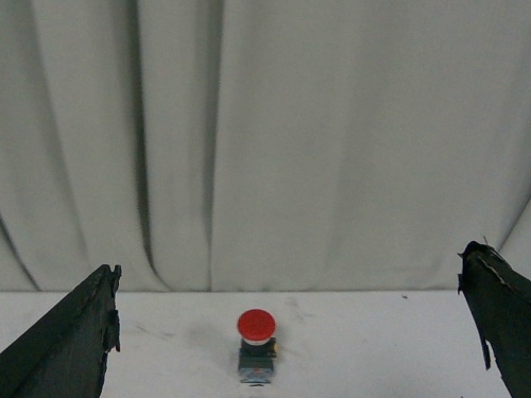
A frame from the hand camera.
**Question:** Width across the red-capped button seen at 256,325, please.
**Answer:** Edge to edge, the red-capped button seen at 256,325 spans 1.4 in.

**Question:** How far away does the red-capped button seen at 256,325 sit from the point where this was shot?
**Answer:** From the viewpoint of this photo, the red-capped button seen at 256,325 is 16.3 in away.

